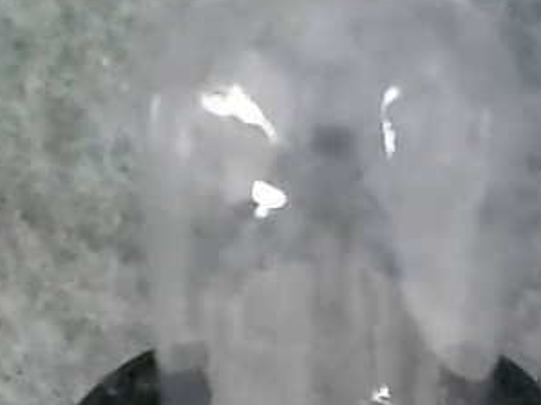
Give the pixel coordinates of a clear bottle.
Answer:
(326, 167)

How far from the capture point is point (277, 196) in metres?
0.11

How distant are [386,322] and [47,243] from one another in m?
0.05

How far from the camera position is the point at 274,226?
0.11m

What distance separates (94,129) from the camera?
120 millimetres

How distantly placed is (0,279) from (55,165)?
0.02 m

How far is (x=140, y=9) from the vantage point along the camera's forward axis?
0.366 feet

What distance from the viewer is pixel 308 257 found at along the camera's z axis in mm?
113

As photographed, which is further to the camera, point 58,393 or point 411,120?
point 58,393

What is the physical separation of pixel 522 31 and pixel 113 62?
55mm

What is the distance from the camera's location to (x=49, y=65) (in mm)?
117

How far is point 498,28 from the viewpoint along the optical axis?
3.97 inches

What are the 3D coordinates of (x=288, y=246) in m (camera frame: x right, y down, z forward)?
(0.002, 0.006, 0.113)

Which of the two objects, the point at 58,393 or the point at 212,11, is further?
the point at 58,393

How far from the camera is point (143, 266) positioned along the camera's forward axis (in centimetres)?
12.4

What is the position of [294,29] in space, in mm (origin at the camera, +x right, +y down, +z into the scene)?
(3, -21, 101)

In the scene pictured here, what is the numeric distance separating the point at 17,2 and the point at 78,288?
4.4 centimetres
